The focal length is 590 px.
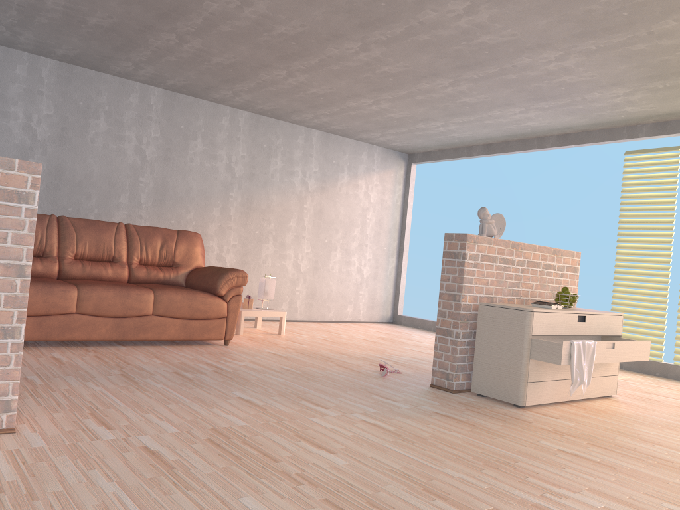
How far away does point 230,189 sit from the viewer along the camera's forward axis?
6.85m

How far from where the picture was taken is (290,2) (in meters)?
3.91

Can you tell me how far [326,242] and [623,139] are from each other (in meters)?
3.66

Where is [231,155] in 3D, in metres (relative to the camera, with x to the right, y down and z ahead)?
(-1.26, -1.15, 6.83)

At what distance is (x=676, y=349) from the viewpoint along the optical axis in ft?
18.2

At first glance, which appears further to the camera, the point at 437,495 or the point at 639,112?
the point at 639,112

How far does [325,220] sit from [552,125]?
9.81 feet

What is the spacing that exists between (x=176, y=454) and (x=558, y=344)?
2281mm

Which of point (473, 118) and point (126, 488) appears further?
point (473, 118)

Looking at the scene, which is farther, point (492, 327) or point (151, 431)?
point (492, 327)

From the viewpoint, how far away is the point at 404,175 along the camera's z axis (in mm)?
8544

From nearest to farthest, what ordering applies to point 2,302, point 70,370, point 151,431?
point 2,302 → point 151,431 → point 70,370

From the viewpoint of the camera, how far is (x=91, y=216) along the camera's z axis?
5915mm

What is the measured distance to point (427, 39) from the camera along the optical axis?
4297mm

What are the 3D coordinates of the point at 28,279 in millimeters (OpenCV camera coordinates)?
(-1217, 95, 2298)

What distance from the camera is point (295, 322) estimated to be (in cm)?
743

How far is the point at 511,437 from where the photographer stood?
2.92 m

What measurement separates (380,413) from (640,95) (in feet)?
12.4

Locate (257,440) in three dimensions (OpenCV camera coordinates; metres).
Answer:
(-0.35, 0.78, 2.48)

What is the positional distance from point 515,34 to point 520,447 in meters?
2.79

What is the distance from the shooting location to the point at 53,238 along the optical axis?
4.76m

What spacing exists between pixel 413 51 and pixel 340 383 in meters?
2.58

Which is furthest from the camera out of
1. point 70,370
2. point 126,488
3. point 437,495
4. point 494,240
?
point 494,240
